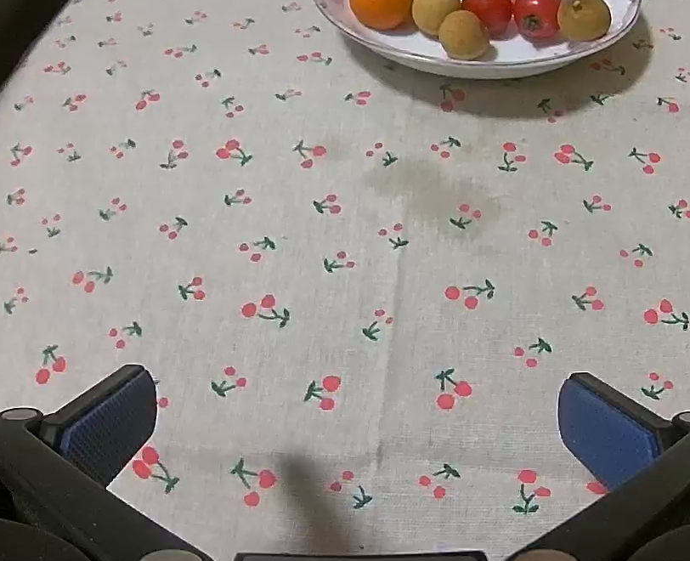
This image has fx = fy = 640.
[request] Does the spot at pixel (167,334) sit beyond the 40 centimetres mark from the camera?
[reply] no
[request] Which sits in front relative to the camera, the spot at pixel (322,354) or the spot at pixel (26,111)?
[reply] the spot at pixel (322,354)
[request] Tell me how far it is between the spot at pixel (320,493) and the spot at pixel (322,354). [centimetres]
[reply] 5.4 centimetres
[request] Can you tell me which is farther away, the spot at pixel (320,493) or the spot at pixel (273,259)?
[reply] the spot at pixel (273,259)
